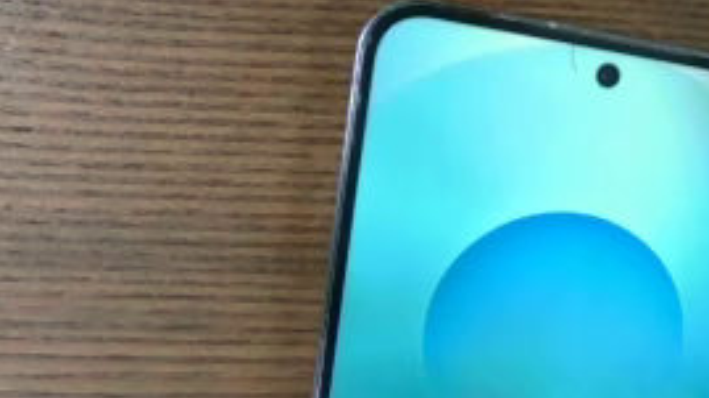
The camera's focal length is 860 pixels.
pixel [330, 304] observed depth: 5.1 in
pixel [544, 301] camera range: 5.0 in
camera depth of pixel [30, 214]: 5.4 in
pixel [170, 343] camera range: 5.5 in
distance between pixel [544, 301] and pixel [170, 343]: 2.3 in
